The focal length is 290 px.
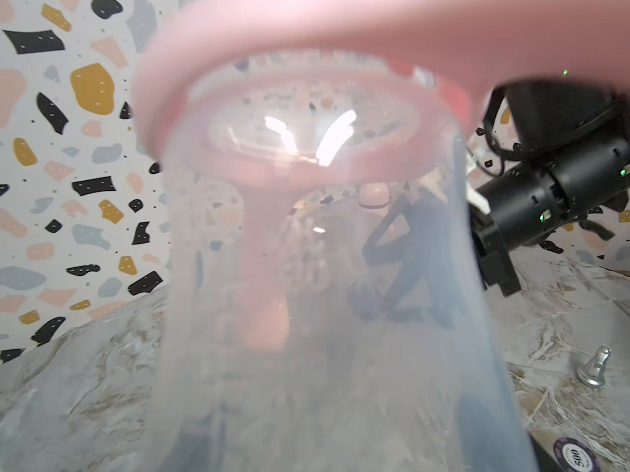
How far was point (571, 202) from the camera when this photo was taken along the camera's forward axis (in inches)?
7.50

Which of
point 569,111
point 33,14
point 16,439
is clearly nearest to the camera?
point 569,111

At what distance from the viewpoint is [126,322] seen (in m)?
0.525

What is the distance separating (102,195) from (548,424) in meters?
0.715

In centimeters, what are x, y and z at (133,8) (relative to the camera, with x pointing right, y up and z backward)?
(-27.1, 32.3, -47.4)

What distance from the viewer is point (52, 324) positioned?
52.6 cm

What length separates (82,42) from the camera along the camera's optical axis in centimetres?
45.0

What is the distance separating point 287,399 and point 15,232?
20.23 inches

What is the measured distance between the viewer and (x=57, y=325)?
1.742ft

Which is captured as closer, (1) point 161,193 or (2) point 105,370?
(2) point 105,370

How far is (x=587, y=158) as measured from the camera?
0.601ft

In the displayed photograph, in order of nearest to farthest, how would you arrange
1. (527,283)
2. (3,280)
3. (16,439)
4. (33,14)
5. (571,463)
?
1. (571,463)
2. (16,439)
3. (33,14)
4. (3,280)
5. (527,283)

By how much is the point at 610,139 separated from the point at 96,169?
63.5 cm

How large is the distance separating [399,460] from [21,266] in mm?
595

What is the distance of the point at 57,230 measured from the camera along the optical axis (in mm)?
494

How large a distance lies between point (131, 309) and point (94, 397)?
0.529 feet

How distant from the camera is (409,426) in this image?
0.239ft

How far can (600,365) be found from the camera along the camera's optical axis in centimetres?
33.6

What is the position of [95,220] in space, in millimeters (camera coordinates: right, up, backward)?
(-362, 24, -524)

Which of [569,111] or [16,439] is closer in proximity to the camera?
[569,111]

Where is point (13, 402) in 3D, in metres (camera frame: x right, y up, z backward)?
(-0.396, -0.206, -0.422)

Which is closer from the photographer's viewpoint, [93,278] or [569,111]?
[569,111]

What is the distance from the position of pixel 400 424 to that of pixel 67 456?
1.365ft
